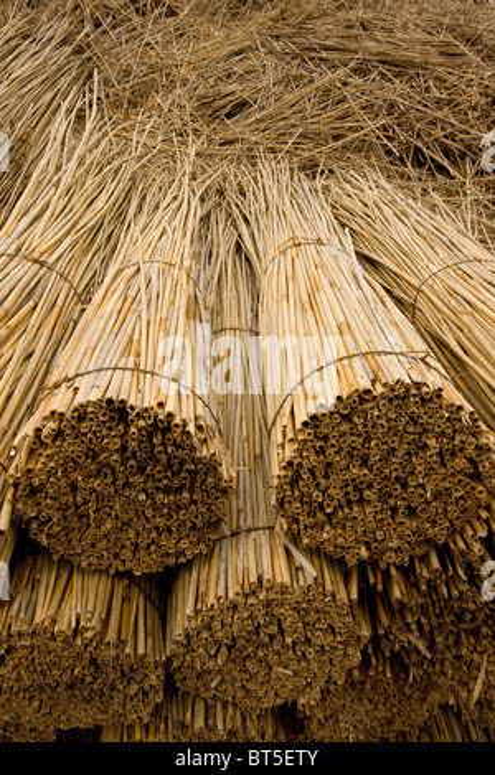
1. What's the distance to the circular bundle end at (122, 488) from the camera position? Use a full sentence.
In camera coordinates, the circular bundle end at (122, 488) has a depth of 96.2cm.
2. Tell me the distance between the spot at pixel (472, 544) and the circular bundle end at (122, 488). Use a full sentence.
The real-world distance between the spot at pixel (472, 544) and the circular bundle end at (122, 488) is approximately 34.1cm.
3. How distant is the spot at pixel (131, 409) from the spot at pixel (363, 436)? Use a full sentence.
distance from the spot at pixel (363, 436) to the spot at pixel (131, 409) is roughly 21.9cm
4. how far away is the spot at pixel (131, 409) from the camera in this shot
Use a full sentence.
The image puts the spot at pixel (131, 409) at a depth of 91.5cm.
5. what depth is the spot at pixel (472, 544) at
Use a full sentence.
Looking through the camera, the spot at pixel (472, 544) is about 96.0cm away.
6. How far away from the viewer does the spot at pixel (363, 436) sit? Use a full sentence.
Seen from the camera, the spot at pixel (363, 436) lies at a depth of 93.8cm.
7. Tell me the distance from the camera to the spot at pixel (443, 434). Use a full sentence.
The camera is separated from the spot at pixel (443, 434) by 93.5cm.
